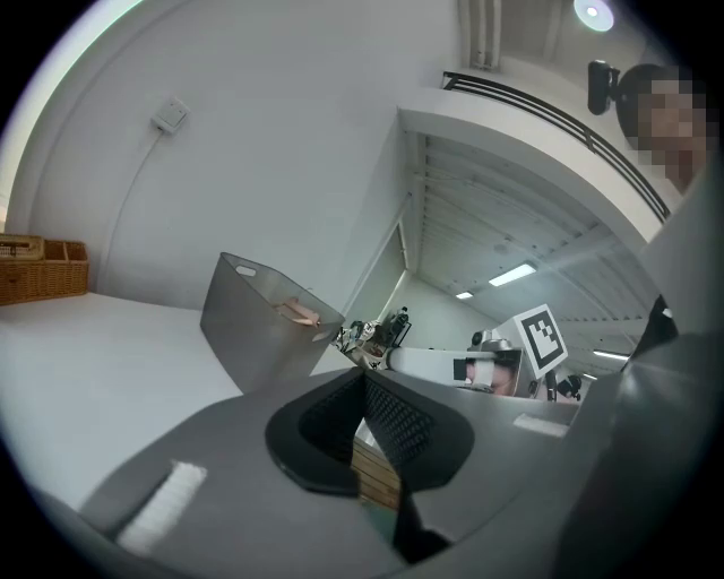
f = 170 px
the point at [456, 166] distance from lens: 141.4 centimetres
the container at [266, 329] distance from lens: 29.1 centimetres
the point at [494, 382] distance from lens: 13.6 centimetres
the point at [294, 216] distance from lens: 78.6 centimetres
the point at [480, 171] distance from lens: 127.9 centimetres
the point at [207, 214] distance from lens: 43.9 centimetres
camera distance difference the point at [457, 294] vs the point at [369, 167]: 352.3 centimetres
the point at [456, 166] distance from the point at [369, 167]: 107.1 centimetres
